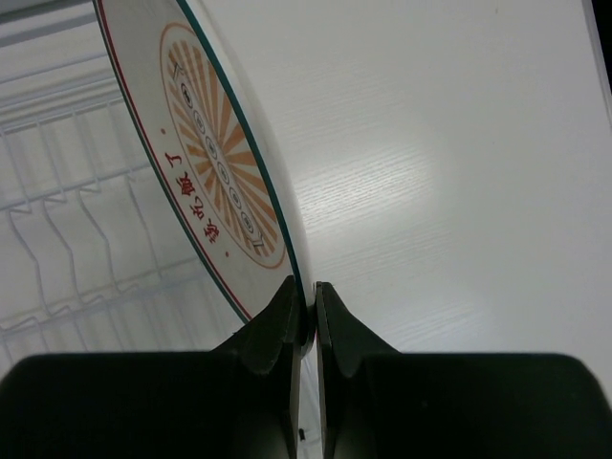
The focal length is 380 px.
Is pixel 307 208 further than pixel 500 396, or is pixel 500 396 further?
pixel 307 208

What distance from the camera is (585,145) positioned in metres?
0.40

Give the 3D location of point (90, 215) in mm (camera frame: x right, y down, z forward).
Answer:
(-207, -17, 346)

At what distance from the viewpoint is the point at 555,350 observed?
41.7 cm

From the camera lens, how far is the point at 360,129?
0.37 m

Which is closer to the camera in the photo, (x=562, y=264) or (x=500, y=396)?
(x=500, y=396)

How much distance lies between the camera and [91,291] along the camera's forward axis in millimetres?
352

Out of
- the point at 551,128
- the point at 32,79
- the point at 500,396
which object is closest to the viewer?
the point at 500,396

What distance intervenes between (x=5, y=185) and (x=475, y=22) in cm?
47.5

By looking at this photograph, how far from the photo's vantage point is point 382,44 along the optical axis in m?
0.37

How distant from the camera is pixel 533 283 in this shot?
1.335 ft

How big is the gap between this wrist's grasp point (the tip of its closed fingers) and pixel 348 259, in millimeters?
234

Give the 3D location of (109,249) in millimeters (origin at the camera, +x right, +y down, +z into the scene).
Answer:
(-191, 14, 351)

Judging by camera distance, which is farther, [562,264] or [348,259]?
[562,264]

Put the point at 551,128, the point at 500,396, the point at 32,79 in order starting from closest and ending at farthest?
the point at 500,396 < the point at 32,79 < the point at 551,128

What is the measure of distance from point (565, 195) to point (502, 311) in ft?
0.47

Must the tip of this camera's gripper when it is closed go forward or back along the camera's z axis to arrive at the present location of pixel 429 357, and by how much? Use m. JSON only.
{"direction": "back", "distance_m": 0.115}

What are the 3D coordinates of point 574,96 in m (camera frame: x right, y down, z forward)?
(0.278, -0.147, 0.396)

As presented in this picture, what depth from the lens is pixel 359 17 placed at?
36.2 cm

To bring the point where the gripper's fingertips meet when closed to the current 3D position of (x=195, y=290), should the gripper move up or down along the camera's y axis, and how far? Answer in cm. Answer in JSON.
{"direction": "down", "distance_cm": 3.3}

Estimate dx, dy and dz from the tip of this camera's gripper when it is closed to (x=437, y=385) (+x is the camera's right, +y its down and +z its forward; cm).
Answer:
(1.4, -0.8, -11.6)

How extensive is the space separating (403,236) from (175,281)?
0.23 meters

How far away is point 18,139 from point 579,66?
1.824 feet

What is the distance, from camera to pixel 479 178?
0.39m

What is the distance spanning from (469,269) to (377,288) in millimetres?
102

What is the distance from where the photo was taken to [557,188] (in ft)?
1.32

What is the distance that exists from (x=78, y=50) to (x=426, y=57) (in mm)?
326
